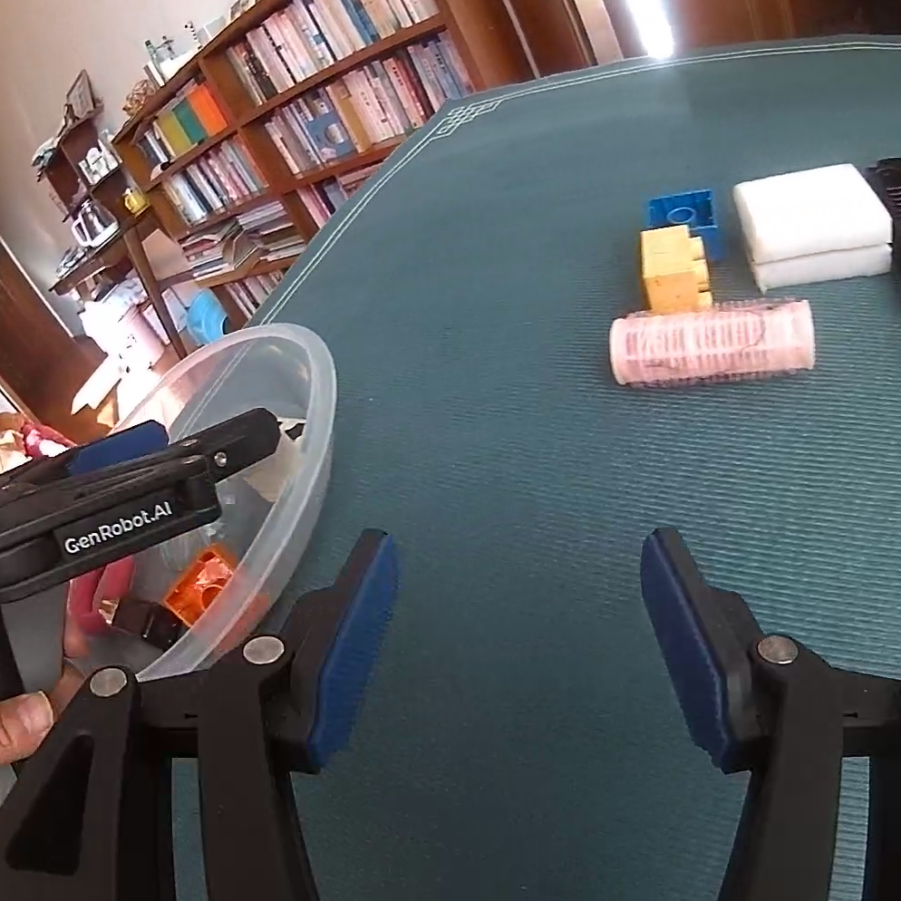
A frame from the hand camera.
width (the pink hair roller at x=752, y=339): 2.3 cm.
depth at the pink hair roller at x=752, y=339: 16.6 cm.
